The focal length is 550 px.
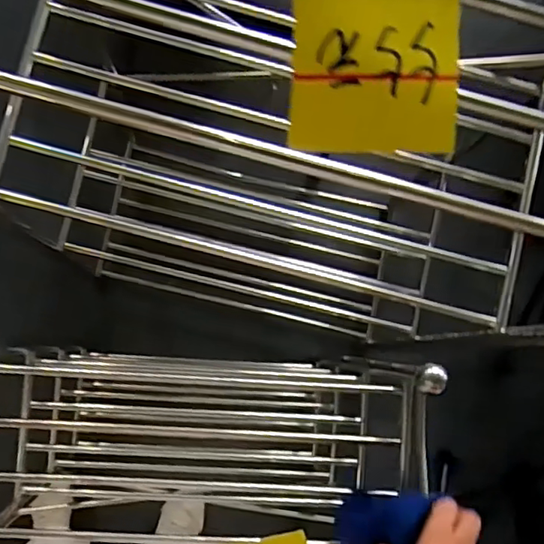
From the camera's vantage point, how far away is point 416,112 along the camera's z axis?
317 millimetres

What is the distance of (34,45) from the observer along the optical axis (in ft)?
1.966

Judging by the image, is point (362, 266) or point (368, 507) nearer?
point (368, 507)

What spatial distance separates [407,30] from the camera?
0.312 metres

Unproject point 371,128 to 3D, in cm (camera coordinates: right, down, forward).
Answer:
(5.5, -8.0, 31.9)

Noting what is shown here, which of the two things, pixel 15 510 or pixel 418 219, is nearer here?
pixel 15 510

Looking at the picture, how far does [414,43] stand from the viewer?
31.4 centimetres

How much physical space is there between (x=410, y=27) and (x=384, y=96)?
38 mm

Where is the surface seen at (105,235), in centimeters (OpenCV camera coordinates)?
(-33.8, -7.4, 110.9)

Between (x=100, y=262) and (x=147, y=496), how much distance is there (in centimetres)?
47.7

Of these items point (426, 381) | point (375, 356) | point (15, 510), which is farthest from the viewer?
point (375, 356)

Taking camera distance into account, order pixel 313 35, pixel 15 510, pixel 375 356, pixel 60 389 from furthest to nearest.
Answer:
pixel 375 356
pixel 60 389
pixel 15 510
pixel 313 35

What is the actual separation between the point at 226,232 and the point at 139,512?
602 mm

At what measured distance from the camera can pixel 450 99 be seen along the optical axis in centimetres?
31.5

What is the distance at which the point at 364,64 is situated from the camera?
310 millimetres

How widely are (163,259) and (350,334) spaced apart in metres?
0.437

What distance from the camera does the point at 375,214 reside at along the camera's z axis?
4.157 feet

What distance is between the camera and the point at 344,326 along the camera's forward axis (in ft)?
3.958

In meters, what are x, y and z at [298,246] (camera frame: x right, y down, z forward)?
(0.055, -0.054, 1.202)

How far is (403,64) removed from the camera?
12.33 inches

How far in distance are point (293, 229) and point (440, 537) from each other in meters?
0.771

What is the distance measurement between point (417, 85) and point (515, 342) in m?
0.318

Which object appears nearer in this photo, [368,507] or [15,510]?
[368,507]
